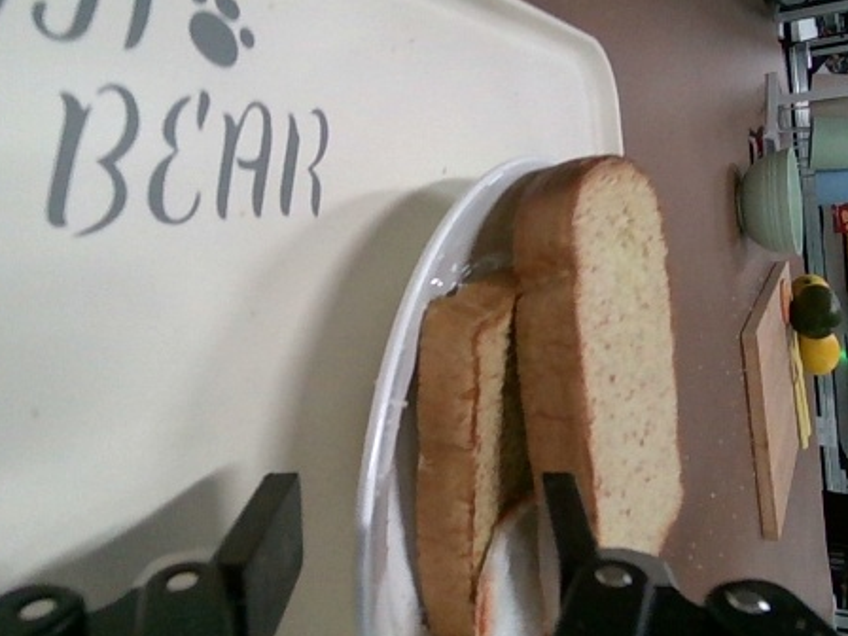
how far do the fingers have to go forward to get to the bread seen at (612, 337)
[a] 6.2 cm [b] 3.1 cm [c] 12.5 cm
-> [a]
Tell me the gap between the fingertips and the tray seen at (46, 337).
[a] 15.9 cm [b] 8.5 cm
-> [b]
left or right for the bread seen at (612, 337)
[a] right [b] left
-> [a]
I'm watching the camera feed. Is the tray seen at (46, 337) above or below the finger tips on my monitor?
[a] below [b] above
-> [b]
